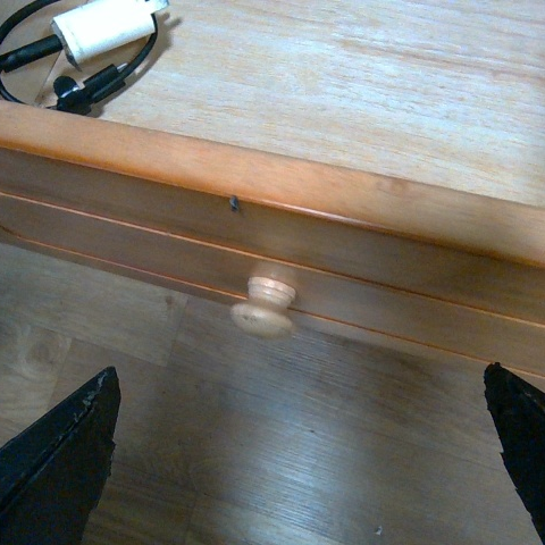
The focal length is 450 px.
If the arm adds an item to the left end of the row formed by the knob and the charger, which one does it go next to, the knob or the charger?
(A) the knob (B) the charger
B
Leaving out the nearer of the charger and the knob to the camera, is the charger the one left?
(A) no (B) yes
B
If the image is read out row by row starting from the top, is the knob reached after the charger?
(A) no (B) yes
B
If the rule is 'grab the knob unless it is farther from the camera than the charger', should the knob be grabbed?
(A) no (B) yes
B
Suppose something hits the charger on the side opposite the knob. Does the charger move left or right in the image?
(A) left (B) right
B
